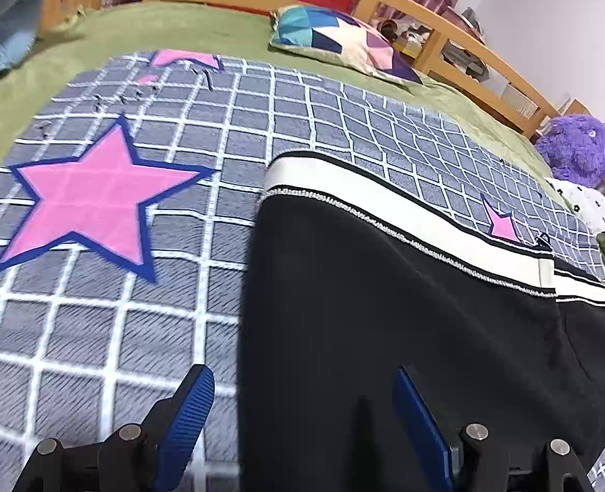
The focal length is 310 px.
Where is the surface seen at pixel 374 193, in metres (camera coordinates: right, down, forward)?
(0.049, -0.036, 0.208)

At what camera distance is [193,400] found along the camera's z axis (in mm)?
90

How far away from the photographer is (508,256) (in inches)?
9.20

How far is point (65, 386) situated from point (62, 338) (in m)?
0.025

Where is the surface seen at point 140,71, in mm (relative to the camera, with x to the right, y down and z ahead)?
(-199, -228, 307)

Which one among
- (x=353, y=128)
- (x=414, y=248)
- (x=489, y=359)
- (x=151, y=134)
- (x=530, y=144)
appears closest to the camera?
(x=489, y=359)

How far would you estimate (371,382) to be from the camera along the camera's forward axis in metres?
0.133

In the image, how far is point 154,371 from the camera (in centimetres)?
12.4

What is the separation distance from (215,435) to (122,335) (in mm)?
66

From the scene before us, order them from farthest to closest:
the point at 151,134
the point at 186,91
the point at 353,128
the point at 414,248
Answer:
the point at 353,128, the point at 186,91, the point at 151,134, the point at 414,248

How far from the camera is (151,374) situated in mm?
123

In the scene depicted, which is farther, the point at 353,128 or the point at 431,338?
the point at 353,128

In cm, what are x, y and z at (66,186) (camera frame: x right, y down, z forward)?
(-17.2, -5.1, 17.9)

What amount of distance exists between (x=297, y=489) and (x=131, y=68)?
1.490ft

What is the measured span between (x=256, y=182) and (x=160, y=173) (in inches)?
2.98

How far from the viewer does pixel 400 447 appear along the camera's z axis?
0.114m

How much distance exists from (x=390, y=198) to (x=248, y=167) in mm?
116

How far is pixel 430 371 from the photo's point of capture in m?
0.148

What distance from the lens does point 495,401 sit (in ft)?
0.478

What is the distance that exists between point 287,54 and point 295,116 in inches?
14.22

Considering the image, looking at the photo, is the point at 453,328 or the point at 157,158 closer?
the point at 453,328

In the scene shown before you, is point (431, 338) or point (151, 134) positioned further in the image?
point (151, 134)

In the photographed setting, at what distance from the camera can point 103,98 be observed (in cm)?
25.2
